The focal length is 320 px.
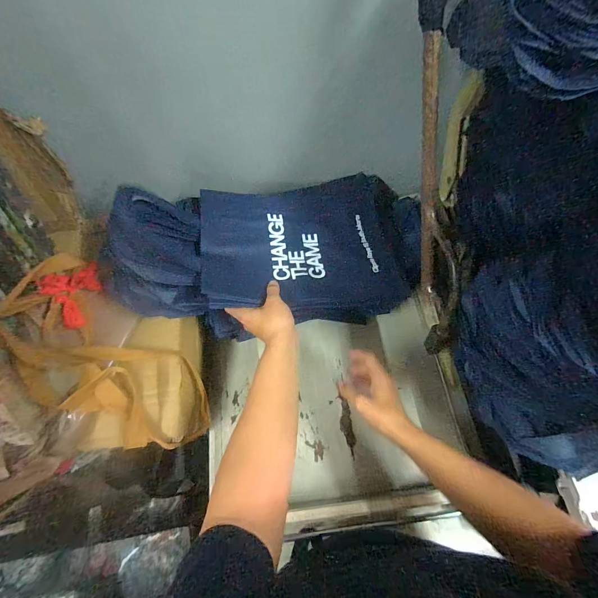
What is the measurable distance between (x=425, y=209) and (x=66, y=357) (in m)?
0.587

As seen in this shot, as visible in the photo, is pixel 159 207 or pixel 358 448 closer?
pixel 159 207

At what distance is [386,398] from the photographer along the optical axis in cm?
44.3

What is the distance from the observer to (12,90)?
457mm

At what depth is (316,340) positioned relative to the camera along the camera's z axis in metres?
0.668

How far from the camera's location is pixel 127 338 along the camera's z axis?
0.540 meters

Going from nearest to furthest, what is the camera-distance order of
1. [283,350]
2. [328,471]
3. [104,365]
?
[283,350], [104,365], [328,471]

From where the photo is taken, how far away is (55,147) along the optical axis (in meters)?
0.525

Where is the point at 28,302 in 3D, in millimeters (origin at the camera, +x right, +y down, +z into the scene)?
(-426, 6, 500)

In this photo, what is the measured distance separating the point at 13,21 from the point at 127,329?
45.8cm

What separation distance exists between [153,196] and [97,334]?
0.801 ft

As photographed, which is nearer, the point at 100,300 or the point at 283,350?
the point at 283,350

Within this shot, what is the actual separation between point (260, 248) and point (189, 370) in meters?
0.246

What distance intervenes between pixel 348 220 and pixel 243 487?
49.5cm

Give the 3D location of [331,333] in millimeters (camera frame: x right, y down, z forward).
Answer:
(69, 74, 678)

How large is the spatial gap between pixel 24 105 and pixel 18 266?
240 millimetres

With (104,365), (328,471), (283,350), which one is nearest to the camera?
(283,350)

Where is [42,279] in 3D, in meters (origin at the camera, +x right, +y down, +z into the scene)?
(-0.423, -0.032, 0.523)

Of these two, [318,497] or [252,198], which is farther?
[252,198]

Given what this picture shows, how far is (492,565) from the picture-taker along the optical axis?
1.070 feet

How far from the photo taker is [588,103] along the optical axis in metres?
0.322

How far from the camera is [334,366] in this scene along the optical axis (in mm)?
647

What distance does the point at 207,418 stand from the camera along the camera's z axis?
21.49 inches
